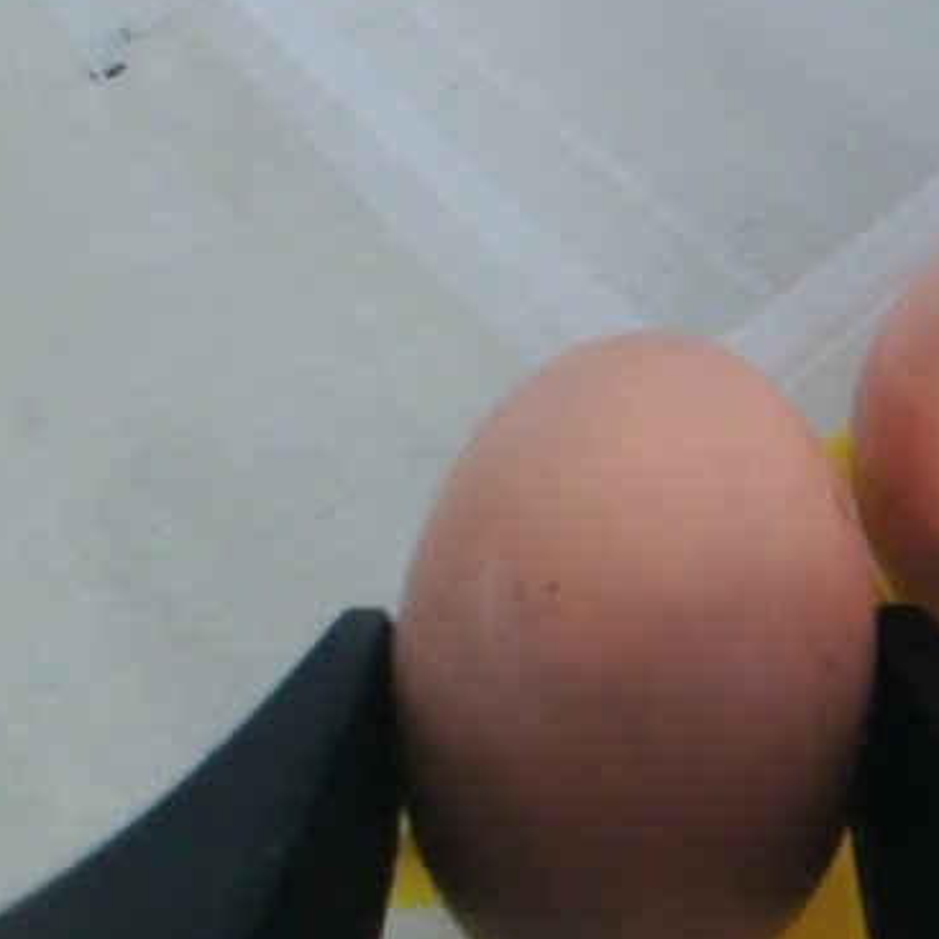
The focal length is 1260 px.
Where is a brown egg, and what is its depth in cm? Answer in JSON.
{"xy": [633, 666], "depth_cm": 8.9}
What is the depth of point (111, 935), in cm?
7.0
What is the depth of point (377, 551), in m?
0.203
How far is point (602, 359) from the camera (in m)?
0.106
